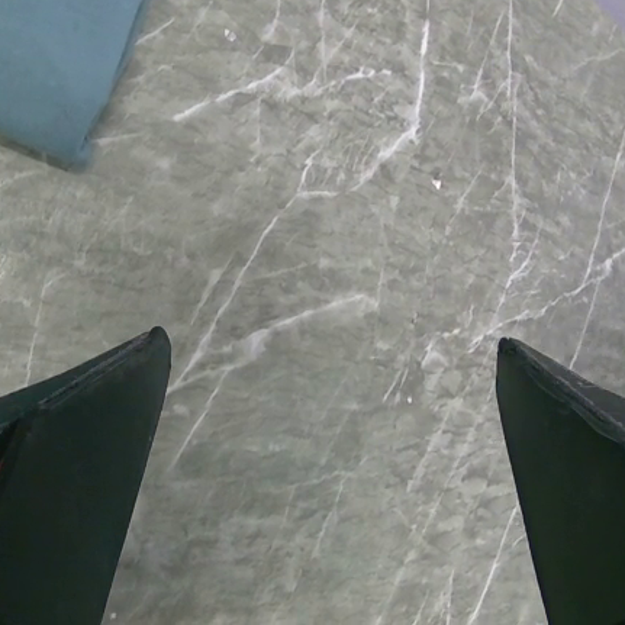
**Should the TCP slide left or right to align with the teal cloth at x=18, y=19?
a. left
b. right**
a. left

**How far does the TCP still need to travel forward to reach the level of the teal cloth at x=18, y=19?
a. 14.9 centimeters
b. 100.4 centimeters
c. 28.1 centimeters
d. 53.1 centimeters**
a. 14.9 centimeters

